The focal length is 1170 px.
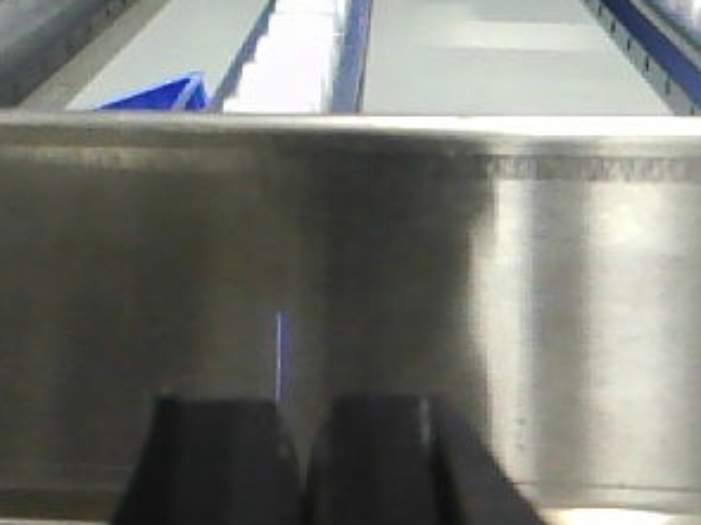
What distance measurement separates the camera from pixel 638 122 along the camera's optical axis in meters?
0.17

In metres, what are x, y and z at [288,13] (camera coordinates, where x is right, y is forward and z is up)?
(-0.021, 0.404, 0.087)

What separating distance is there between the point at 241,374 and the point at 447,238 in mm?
39

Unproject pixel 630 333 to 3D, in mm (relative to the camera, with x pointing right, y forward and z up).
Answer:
(41, 176, -10)

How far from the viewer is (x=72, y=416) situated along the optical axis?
19.0cm

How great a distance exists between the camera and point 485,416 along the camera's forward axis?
18.7 centimetres

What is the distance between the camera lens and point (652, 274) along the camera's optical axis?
6.89 inches

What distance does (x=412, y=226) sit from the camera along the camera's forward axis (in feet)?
0.58

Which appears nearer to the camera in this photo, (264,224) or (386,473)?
(386,473)

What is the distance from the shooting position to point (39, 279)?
17.9 cm

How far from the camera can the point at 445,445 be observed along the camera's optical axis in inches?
4.11

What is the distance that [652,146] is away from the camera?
0.17 m

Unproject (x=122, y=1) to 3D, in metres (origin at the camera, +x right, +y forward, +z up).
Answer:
(-0.091, 0.459, 0.104)

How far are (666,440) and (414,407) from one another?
87mm

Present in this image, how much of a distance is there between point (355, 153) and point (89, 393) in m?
0.06

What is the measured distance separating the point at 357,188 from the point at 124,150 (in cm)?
3.5

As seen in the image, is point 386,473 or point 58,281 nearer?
point 386,473

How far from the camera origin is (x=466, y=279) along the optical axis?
17.6 cm

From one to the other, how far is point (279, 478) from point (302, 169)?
8.3 cm

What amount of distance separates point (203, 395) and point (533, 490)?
0.05 m
